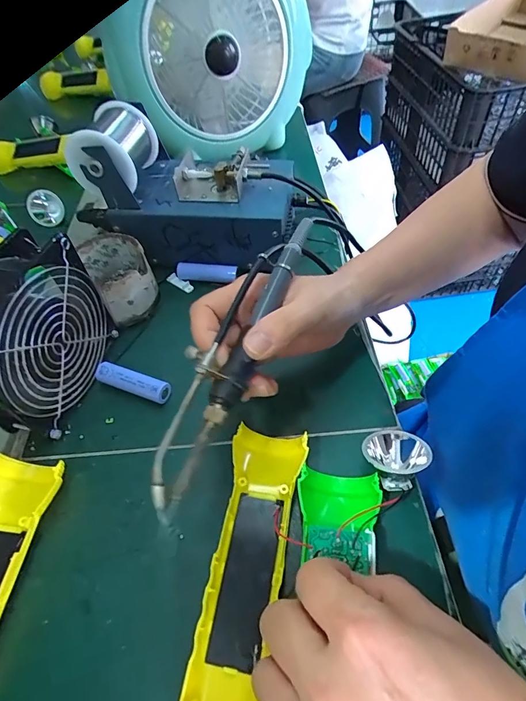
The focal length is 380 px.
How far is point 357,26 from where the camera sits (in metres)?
1.302

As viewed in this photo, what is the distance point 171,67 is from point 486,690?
0.673m

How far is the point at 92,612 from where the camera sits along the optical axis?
23.5 cm

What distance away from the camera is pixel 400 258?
0.304 metres

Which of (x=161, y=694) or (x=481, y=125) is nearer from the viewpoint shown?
(x=161, y=694)

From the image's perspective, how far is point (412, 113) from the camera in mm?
1192

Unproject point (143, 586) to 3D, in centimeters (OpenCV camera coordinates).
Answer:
(-7.5, 14.8, 24.0)

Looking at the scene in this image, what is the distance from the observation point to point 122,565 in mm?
248

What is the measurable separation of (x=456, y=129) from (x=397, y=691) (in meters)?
1.129

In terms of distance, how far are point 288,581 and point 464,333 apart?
1040mm

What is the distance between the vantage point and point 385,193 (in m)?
0.772

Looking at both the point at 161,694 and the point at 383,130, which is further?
the point at 383,130

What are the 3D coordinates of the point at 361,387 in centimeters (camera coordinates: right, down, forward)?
(8.3, 3.1, 32.2)

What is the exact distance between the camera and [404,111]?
125.3cm

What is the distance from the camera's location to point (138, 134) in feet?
1.272

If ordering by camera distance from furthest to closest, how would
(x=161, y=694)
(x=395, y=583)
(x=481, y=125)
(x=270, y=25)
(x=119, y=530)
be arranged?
(x=481, y=125) > (x=270, y=25) > (x=119, y=530) > (x=161, y=694) > (x=395, y=583)

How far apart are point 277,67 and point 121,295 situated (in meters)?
0.514

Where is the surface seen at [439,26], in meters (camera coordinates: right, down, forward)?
(0.562, -1.033, 1.219)

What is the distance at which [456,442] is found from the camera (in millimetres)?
231

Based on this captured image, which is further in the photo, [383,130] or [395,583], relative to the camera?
[383,130]

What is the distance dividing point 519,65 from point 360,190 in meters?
0.480

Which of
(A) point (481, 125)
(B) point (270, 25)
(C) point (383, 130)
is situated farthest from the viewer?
(C) point (383, 130)

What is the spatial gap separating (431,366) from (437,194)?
0.824m
